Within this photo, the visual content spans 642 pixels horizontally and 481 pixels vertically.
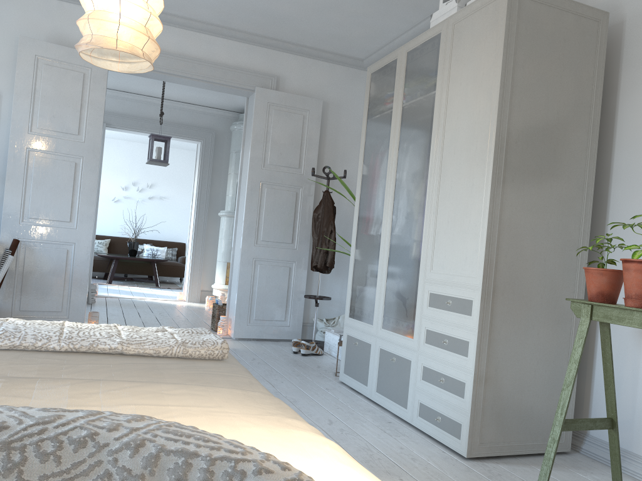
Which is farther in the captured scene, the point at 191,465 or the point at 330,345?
the point at 330,345

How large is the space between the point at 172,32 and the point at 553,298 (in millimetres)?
3950

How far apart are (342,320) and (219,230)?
319cm

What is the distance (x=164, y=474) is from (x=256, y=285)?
4.87 meters

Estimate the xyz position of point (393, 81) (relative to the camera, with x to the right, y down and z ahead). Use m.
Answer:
(0.83, -1.95, 6.40)

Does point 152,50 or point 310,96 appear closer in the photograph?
point 152,50

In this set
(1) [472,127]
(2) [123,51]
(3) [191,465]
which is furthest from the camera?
(1) [472,127]

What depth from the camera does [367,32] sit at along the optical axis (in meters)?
4.84

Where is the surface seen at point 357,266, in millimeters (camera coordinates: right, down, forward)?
(407, 178, 6269)

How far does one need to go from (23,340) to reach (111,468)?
47.0 inches

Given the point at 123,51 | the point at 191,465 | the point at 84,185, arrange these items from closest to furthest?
the point at 191,465 → the point at 123,51 → the point at 84,185

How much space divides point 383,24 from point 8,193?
3.30 metres

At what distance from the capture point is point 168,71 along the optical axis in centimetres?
488

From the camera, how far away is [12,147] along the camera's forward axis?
4.33 metres

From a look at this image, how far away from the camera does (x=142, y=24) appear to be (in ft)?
7.45

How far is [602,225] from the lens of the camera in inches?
111

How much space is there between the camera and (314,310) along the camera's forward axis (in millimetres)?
5487

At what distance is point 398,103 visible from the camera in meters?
3.38

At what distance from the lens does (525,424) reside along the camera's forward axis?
261cm

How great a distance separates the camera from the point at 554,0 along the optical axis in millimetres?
2602

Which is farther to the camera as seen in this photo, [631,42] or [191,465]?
[631,42]

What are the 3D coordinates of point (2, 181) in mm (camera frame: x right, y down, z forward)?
(-2558, -552, 4461)

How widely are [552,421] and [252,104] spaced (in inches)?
150
